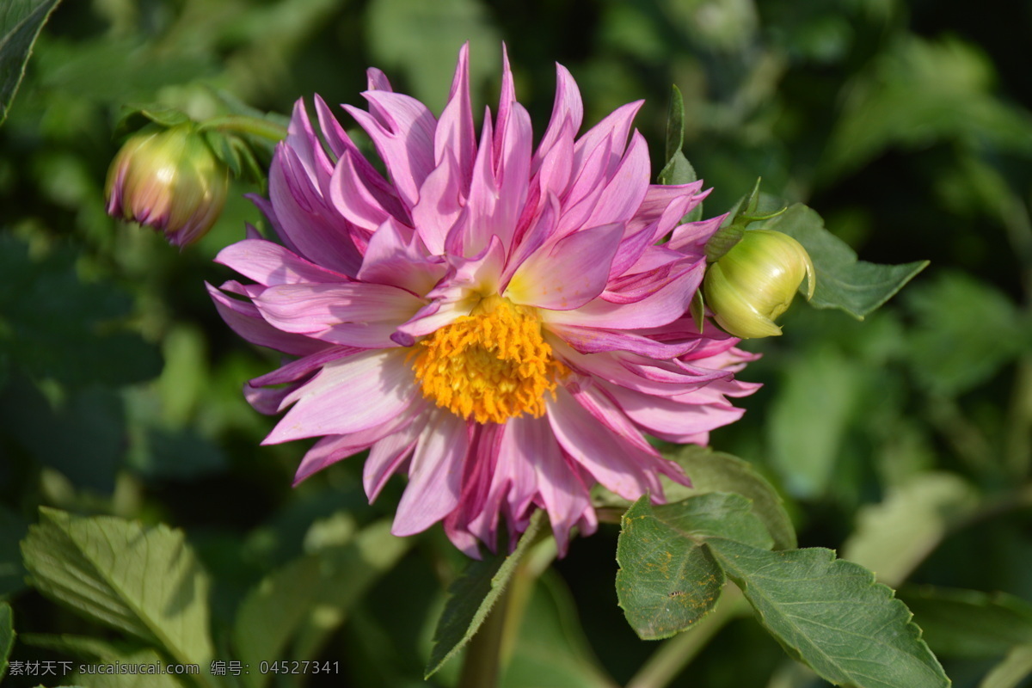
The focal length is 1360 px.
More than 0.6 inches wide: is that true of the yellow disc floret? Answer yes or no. Yes
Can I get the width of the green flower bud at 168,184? 0.9 inches
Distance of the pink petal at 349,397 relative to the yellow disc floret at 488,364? 1.1 inches
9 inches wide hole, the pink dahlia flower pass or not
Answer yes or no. Yes
